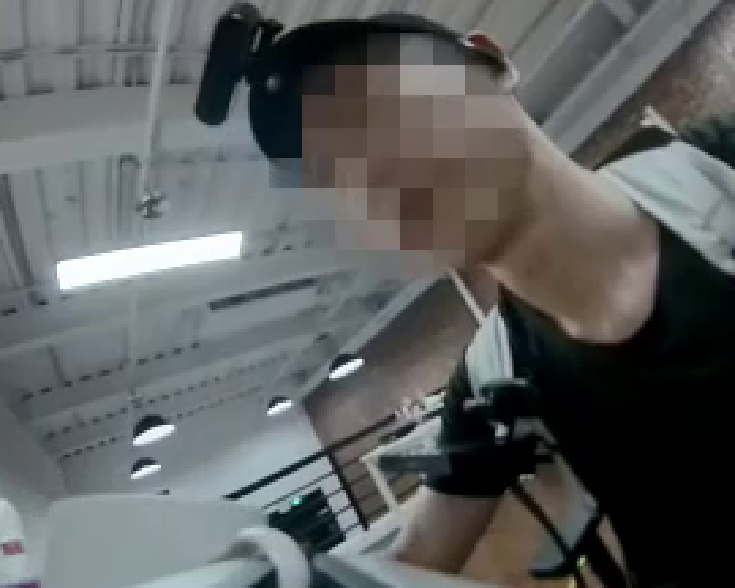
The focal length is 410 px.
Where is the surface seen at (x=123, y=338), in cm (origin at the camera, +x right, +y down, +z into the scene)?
(-248.8, 41.3, 370.4)

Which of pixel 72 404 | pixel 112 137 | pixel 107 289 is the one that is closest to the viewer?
pixel 112 137

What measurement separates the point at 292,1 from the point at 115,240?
1.944m

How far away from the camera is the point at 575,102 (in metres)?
3.922

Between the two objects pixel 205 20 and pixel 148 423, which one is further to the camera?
pixel 148 423

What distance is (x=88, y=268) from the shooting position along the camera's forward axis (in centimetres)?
186.0

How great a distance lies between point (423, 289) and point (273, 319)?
78.34 inches

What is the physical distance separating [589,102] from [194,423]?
18.623 ft

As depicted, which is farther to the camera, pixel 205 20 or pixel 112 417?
pixel 112 417

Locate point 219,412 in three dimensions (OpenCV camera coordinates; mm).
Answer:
(-1861, 1501, 4811)

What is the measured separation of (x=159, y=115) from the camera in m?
1.786

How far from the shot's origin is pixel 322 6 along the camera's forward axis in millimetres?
2067

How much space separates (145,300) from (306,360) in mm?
2627

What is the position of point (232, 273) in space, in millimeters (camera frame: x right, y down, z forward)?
(-1268, -218, 3778)

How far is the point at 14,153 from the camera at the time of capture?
1349mm

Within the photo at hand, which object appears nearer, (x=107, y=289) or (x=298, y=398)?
(x=107, y=289)

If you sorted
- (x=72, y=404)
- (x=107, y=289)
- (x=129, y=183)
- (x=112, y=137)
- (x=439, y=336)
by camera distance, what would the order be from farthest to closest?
(x=439, y=336) > (x=72, y=404) > (x=107, y=289) > (x=129, y=183) > (x=112, y=137)

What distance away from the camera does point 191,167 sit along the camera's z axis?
2515 mm

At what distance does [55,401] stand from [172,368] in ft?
4.584

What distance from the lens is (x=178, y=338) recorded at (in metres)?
4.137

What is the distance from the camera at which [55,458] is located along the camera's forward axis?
3509 mm

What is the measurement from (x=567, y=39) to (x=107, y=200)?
373.6 cm

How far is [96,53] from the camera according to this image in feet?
5.022
